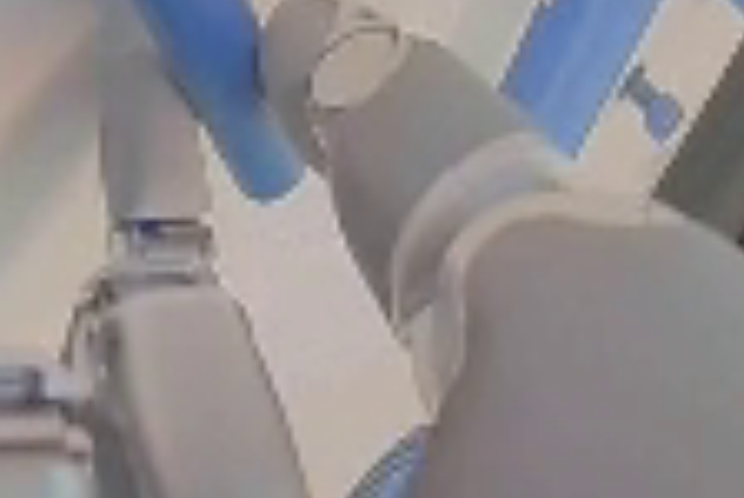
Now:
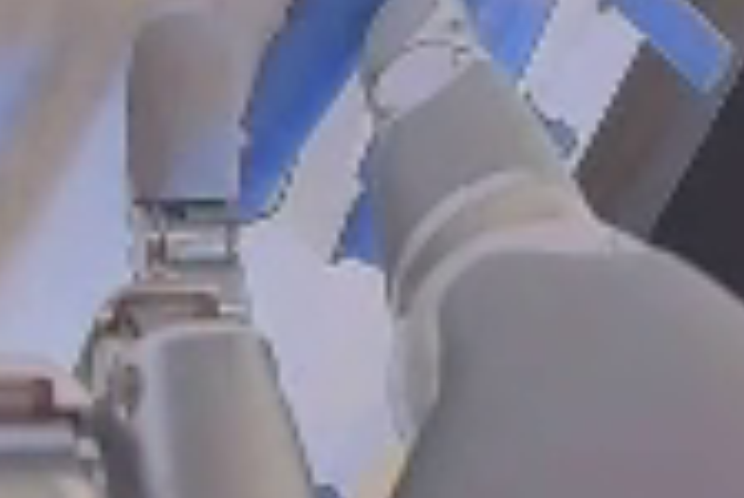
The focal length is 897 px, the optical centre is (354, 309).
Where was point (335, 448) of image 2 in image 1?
hidden
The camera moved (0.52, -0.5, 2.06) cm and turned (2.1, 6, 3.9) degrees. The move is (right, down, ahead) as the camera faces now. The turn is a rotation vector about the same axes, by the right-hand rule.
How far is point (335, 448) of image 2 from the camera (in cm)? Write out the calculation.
In image 1: hidden, so can't triangulate
Estimated depth: about 33.4 cm
